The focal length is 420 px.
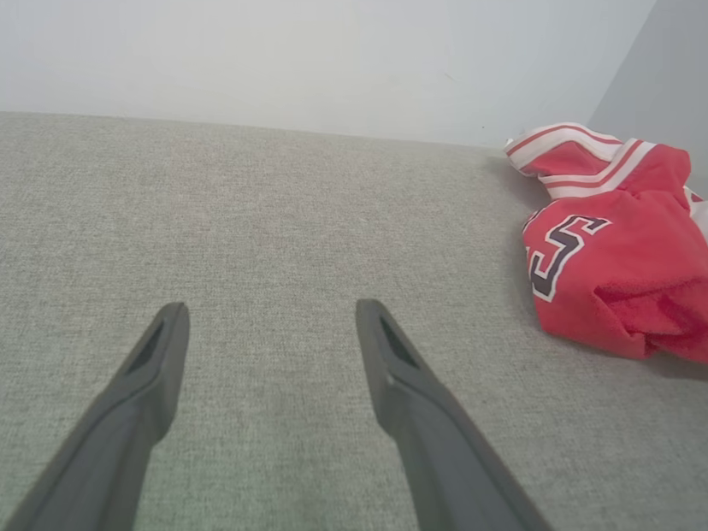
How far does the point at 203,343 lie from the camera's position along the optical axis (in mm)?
169

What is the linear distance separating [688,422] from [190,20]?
0.576m

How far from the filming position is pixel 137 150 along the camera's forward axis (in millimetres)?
285

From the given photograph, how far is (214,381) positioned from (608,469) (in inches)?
6.23

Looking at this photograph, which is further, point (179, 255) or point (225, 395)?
point (179, 255)

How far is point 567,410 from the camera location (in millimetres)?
193

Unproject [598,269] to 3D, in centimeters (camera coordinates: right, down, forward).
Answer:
(10.9, 0.2, 20.7)

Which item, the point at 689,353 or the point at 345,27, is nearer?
the point at 689,353

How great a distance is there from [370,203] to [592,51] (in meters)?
0.547

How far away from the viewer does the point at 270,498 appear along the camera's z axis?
0.135 meters

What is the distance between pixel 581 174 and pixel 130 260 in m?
0.292

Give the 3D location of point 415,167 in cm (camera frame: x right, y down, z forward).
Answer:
(4.8, -7.8, 35.0)

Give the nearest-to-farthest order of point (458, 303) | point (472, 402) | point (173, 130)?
point (472, 402) < point (458, 303) < point (173, 130)

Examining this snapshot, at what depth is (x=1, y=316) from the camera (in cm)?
15.3

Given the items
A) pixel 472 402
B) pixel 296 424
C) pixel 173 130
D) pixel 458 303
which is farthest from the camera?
pixel 173 130

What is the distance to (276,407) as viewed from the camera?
0.518 feet

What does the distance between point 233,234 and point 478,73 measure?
524 millimetres

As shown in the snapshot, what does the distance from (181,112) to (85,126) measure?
25.5cm

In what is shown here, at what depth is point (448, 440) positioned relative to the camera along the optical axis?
2.74 inches

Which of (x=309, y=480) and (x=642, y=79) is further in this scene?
(x=642, y=79)

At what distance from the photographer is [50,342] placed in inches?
5.96

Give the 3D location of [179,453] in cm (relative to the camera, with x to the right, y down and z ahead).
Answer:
(-6.0, 6.6, 13.6)

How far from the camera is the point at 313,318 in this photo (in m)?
0.194
